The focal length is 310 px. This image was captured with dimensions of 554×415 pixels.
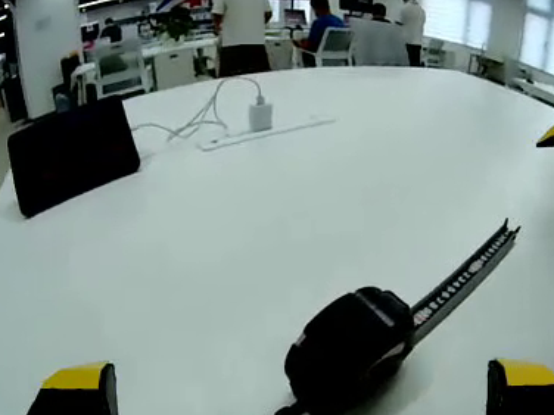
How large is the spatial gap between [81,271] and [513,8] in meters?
5.935

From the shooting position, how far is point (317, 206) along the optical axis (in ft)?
1.235

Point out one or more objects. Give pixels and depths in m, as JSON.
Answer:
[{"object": "blade", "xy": [464, 274], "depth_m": 0.263}, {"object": "case", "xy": [352, 349], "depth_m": 0.146}]

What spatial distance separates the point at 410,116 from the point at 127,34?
4232 mm

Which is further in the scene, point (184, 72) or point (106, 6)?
point (106, 6)

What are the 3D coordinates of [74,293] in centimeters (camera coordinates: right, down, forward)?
(-21.6, 8.7, 27.1)

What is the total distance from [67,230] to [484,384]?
19.34 inches

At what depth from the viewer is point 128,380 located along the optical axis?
200 millimetres

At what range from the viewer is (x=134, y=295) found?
0.894ft

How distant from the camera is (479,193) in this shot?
388mm

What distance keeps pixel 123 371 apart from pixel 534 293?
0.393 meters

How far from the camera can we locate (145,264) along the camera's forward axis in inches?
12.08

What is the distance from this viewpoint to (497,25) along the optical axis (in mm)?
3563

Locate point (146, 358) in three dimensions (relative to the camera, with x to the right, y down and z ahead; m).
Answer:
(-0.109, 0.120, 0.218)

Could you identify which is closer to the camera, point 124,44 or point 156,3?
point 124,44

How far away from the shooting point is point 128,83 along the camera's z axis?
101.11 inches

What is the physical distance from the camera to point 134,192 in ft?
1.391

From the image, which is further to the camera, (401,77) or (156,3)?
(156,3)
